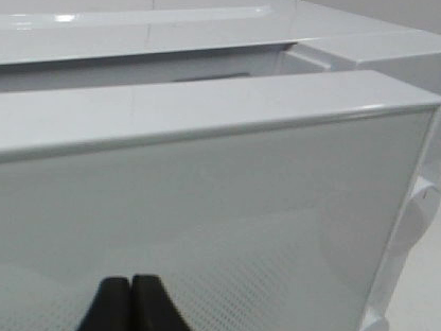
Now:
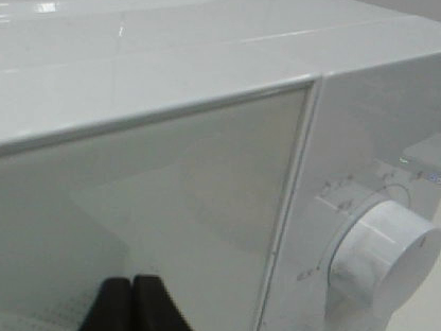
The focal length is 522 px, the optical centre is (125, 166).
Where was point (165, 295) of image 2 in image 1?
on the gripper
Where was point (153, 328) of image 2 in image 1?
on the gripper
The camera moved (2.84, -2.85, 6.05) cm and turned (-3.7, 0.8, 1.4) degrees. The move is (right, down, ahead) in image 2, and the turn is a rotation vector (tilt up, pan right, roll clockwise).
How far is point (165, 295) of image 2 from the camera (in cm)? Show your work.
Same point in image 1: it moves with the camera, so can't triangulate
Depth ≈ 10.5 cm
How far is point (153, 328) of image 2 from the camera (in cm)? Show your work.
Same point in image 1: it moves with the camera, so can't triangulate
Depth ≈ 9.2 cm
